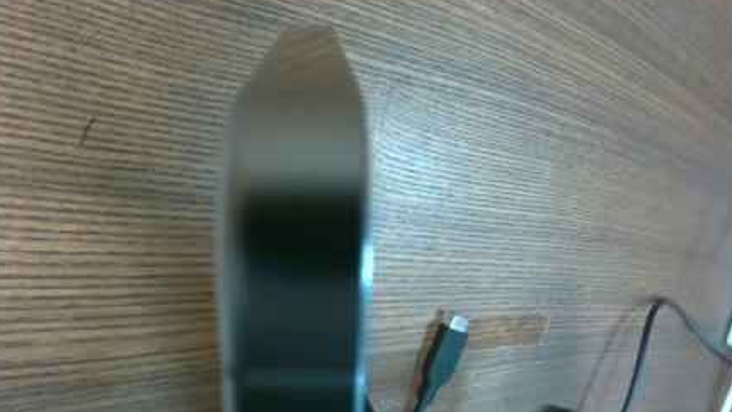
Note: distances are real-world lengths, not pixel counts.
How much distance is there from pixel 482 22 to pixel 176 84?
0.127m

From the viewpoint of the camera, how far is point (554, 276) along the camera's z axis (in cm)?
29.8

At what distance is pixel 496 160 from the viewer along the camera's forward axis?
242 millimetres

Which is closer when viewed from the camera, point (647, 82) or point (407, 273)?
point (407, 273)

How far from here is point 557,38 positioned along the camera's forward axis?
253 millimetres

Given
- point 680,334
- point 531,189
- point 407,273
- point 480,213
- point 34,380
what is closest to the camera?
point 34,380

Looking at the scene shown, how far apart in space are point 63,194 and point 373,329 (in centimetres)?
12.6

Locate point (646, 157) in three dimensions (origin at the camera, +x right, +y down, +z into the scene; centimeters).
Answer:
(16.1, -2.8, 33.7)

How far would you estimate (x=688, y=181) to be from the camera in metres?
0.389

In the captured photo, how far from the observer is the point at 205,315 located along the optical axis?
163mm

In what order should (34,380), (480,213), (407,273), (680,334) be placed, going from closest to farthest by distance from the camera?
(34,380)
(407,273)
(480,213)
(680,334)

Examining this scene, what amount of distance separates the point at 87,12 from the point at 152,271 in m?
0.069

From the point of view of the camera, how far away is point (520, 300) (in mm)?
280

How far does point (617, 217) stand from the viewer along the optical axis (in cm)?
33.0

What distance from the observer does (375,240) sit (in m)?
0.205

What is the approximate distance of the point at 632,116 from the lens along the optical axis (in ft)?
1.034

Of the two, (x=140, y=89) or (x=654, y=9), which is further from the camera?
(x=654, y=9)

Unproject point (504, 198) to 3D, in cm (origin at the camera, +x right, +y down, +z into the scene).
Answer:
(6.1, -0.3, 25.3)

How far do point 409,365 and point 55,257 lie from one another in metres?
0.150

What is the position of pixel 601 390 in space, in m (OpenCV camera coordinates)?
(0.151, 0.120, 0.374)

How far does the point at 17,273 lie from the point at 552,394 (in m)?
0.292

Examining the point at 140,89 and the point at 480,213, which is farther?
the point at 480,213

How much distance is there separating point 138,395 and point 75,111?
83 millimetres
